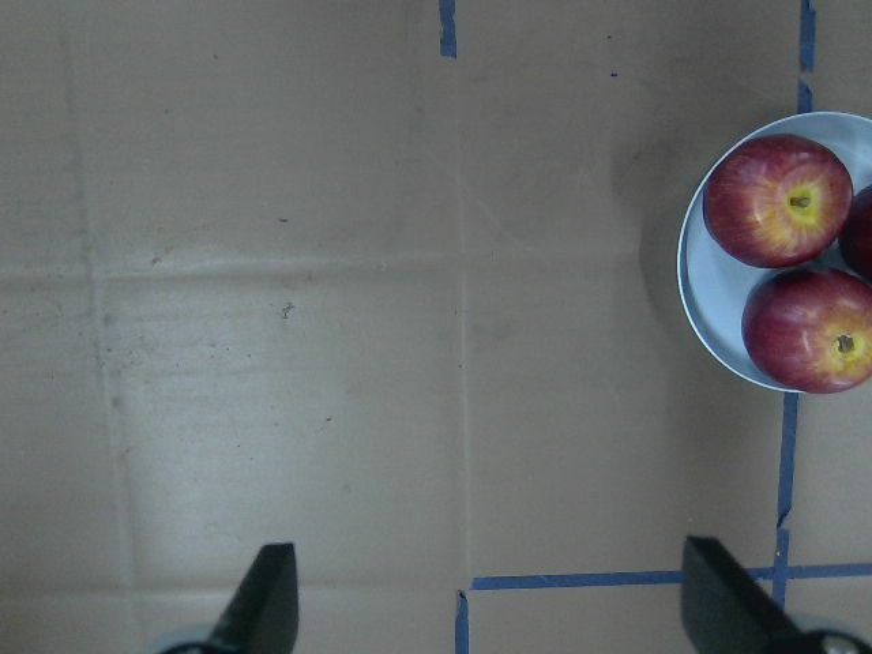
Query: Find: distance between gripper tips and the plate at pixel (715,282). Give it in centimetres. Answer in a sentence.
Result: The plate is located 32.2 cm from the end effector's fingertips.
Query: I need to center on the streaked apple at pixel (777,200). Shift left or right? Answer in a sentence.
Result: The streaked apple at pixel (777,200) lies to the gripper's right.
Query: How far in front of the end effector tip, along its axis, is the streaked apple at pixel (777,200) in centimetres? Answer in a sentence.
Result: Depth-wise, along the approach, the streaked apple at pixel (777,200) lies in front of the fingers by 20.6 cm.
